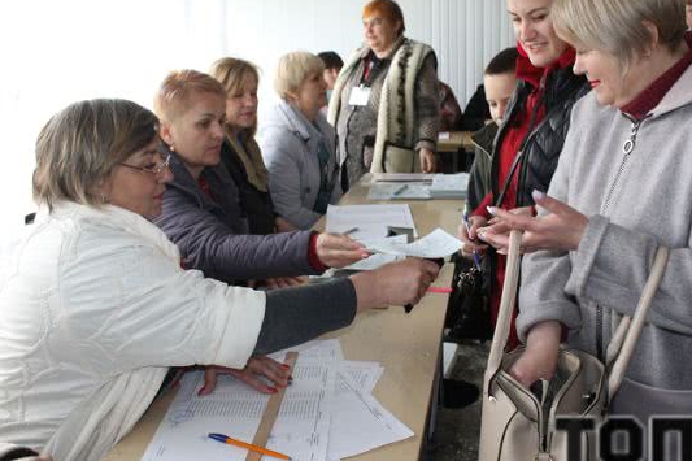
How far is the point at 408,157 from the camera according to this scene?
4.37 meters

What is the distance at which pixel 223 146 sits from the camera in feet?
9.15

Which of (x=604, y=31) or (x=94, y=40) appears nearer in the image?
(x=604, y=31)

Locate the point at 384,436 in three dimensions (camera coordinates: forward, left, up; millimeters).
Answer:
(1339, -75, -394)

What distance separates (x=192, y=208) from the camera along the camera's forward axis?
7.19 ft

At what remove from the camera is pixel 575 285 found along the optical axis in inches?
47.1

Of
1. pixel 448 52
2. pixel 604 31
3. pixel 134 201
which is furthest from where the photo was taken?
pixel 448 52

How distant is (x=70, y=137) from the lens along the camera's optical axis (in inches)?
59.4

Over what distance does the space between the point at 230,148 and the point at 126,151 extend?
128 cm

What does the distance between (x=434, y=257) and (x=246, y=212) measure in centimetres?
96

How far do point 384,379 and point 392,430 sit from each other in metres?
0.22

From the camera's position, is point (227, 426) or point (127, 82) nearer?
point (227, 426)

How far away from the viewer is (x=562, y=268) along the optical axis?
142 centimetres

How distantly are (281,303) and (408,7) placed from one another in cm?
549

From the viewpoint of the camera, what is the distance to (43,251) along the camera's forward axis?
141cm

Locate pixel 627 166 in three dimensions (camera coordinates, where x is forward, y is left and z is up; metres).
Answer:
(1.28, -0.53, 0.12)

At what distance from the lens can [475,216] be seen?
1.97 metres

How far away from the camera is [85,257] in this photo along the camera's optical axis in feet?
4.57

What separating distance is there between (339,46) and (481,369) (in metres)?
4.11

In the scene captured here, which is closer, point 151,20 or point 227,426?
point 227,426

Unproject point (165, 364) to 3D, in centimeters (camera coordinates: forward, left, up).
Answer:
(142, 36, -27)

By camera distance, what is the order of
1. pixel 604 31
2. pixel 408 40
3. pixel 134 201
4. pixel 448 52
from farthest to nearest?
1. pixel 448 52
2. pixel 408 40
3. pixel 134 201
4. pixel 604 31

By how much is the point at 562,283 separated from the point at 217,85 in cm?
150
